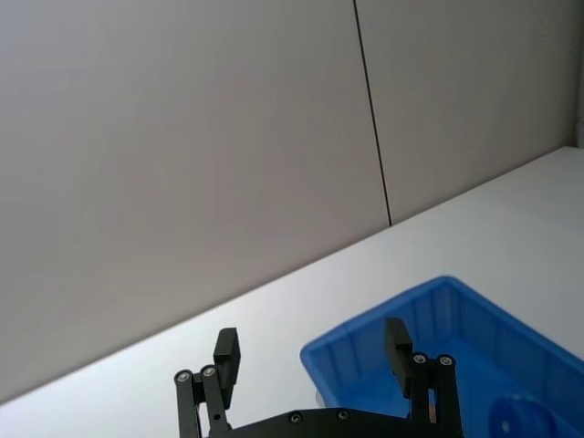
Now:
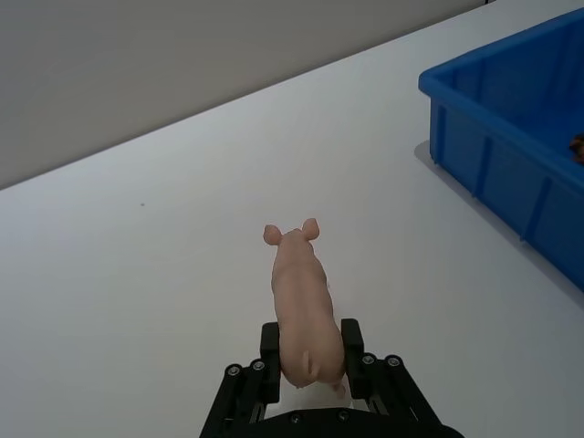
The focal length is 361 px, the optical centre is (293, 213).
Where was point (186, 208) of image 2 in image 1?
out of view
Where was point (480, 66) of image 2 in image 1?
[345, 341]
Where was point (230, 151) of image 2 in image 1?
[166, 395]
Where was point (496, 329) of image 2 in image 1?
out of view
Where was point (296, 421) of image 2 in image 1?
on the gripper
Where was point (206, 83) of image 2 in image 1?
[157, 317]
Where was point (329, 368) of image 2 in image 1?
out of view
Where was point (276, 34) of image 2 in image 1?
[215, 273]
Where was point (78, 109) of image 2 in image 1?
[41, 354]
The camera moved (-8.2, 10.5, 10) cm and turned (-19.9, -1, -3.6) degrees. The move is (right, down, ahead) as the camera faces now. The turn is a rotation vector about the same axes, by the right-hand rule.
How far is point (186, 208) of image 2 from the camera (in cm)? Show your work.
Match in image 1: out of view, so can't triangulate
Estimated depth ≈ 29.7 cm
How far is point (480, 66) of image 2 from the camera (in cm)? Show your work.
Match in image 1: (345, 341)
Lens distortion: small
Without the rotation = (345, 341) rotated by (19.9, 1, 3.6) degrees = (344, 214)
Shift in y = 214 - 66 = 148 px
Pixels from centre = 214 - 213 = 1 px
Depth = (focal length * move down - pixels from centre * move ahead) / shift = (361 * 10.5 - 1 * 10) / 148 = (3790.5 - 10) / 148 = 3780.5 / 148 = 25.5 cm
